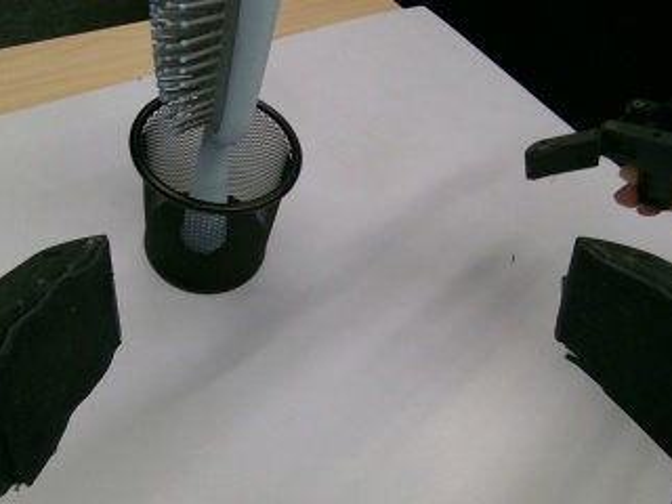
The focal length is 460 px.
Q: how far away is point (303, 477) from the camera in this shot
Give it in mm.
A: approx. 255 mm
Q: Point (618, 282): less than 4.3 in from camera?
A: yes
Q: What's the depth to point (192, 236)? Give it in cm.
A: approx. 24.3 cm
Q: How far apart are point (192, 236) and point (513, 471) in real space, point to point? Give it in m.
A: approx. 0.248 m
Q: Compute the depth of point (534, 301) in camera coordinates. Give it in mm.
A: approx. 380 mm
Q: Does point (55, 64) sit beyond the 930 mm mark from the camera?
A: no
